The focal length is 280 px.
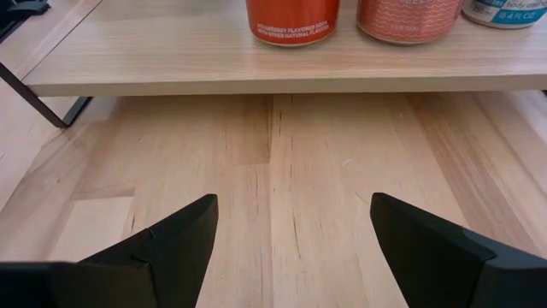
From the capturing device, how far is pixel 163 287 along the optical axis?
0.06 meters

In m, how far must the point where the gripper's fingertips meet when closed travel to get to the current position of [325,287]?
0.06

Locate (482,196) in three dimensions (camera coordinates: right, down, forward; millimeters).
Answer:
(124, 24, 160)

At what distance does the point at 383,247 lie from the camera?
0.10m

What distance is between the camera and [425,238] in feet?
0.24

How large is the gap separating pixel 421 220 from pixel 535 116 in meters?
0.19

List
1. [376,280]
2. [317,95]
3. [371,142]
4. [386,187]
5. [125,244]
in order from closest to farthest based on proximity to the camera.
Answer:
[125,244] → [376,280] → [386,187] → [371,142] → [317,95]

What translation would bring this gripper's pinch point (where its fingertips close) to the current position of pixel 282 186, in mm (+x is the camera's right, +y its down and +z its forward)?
(-3, 1, 67)

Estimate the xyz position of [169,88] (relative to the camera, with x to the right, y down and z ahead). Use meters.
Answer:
(-0.070, -0.046, 0.191)

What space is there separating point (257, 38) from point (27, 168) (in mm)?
197

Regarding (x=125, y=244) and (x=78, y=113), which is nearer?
(x=125, y=244)

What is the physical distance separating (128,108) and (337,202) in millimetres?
191

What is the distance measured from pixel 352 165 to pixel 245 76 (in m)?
0.09

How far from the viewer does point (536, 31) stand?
186 mm

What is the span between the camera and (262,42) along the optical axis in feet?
0.68

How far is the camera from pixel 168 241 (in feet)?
0.22

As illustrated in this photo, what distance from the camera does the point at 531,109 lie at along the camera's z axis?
0.20 m

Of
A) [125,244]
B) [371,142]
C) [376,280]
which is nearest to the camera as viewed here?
[125,244]

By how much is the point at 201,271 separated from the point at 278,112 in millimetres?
152

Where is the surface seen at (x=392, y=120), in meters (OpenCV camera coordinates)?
(0.090, -0.025, 0.203)

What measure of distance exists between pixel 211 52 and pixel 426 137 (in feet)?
0.54

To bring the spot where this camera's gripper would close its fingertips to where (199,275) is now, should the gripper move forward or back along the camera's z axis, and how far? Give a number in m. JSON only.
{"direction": "back", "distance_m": 0.023}

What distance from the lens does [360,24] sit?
0.19 meters

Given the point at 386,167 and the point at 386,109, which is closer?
the point at 386,167

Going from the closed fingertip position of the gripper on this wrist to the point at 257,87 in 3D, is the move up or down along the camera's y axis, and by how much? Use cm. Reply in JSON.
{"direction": "up", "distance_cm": 6.4}

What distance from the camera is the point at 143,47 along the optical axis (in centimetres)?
21.8
